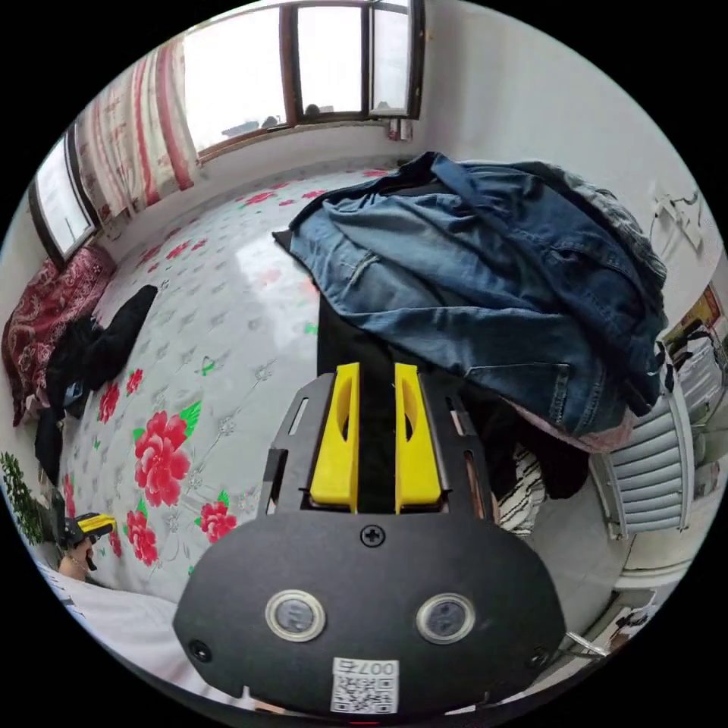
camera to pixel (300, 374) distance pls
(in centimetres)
46.9 cm

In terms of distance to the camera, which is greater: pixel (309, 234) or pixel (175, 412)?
Pixel (309, 234)

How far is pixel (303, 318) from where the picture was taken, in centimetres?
54.5 cm

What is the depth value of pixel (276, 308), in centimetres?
56.5 cm

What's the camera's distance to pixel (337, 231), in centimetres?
51.4 cm

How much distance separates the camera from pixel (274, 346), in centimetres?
50.4 cm

